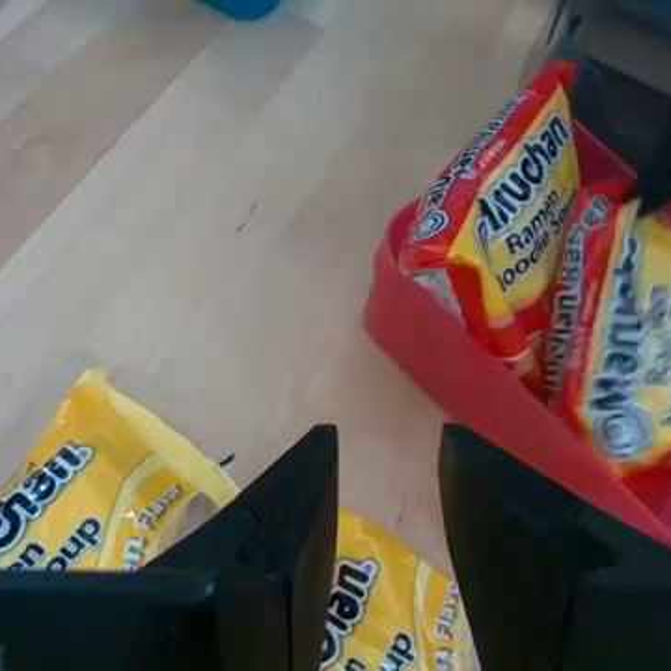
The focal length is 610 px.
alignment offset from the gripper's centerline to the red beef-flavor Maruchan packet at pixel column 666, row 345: 0.112 m right and 0.020 m down
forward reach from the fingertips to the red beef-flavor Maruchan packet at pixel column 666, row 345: 0.108 m
